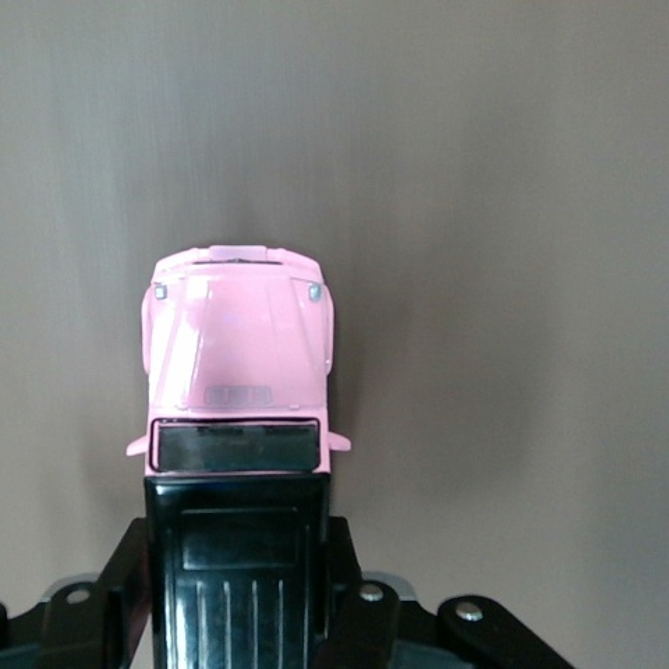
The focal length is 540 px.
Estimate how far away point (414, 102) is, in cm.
15.3
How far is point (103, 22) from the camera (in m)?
0.147
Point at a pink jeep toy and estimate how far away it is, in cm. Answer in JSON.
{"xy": [234, 317], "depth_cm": 13.1}
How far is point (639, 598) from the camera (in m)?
0.183
